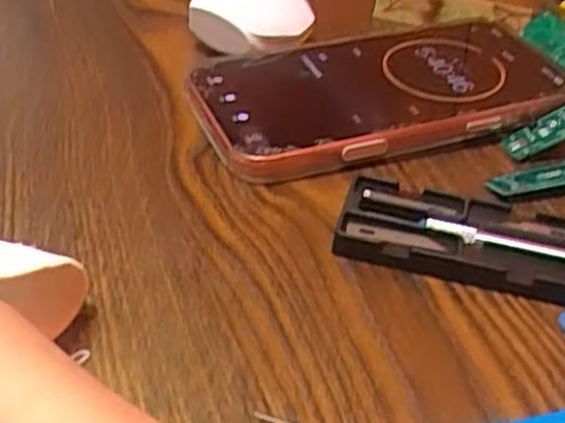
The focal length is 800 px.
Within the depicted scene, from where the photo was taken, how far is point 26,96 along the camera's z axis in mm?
347

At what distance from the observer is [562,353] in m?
0.247

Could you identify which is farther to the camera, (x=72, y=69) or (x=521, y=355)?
(x=72, y=69)

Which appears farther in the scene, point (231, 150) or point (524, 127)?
point (524, 127)

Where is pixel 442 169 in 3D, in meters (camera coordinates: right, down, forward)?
(0.066, -0.017, 0.326)

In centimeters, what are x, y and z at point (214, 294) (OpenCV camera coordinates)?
(-2.2, 2.7, 26.0)

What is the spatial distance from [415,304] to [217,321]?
6.5cm

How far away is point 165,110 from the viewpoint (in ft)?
1.123

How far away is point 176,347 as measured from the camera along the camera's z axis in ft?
0.788

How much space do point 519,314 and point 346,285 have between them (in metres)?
0.058

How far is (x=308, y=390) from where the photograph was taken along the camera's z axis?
231mm

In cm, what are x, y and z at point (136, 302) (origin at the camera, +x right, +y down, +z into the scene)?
(-4.6, 2.9, 25.5)

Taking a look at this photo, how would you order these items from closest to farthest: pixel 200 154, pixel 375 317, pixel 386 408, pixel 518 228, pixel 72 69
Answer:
pixel 386 408 < pixel 375 317 < pixel 518 228 < pixel 200 154 < pixel 72 69

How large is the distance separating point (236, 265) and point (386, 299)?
0.052m

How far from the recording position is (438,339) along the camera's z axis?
9.76 inches

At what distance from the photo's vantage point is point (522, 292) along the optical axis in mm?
265

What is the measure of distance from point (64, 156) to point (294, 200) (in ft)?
0.297

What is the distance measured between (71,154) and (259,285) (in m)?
0.099

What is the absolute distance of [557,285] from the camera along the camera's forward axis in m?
0.263

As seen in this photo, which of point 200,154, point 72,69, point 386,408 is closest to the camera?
point 386,408

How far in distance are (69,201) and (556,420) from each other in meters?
0.181

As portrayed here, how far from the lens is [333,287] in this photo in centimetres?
26.5

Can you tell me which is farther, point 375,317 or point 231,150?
point 231,150
